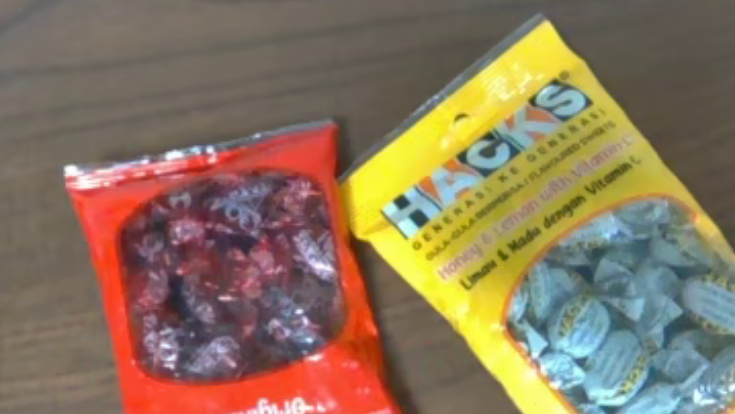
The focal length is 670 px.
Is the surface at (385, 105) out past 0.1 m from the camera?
Yes.
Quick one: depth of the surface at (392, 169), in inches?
10.5 in.
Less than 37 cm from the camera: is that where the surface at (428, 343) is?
Yes.
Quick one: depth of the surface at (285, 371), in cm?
23.0 cm.
